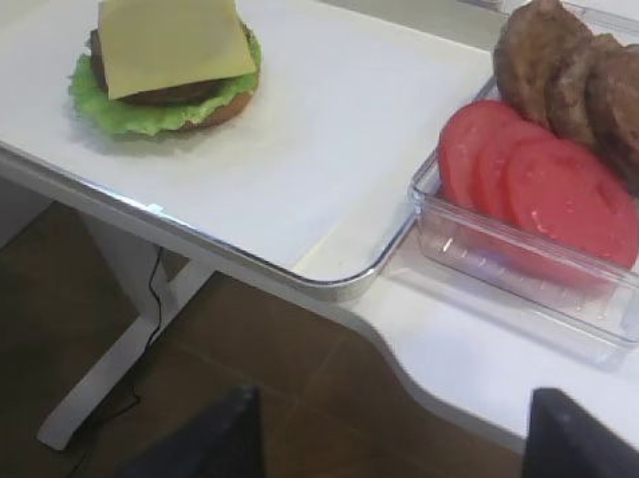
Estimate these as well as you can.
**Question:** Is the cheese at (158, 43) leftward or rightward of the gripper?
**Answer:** Looks like left.

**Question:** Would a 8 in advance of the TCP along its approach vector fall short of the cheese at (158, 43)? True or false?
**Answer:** True

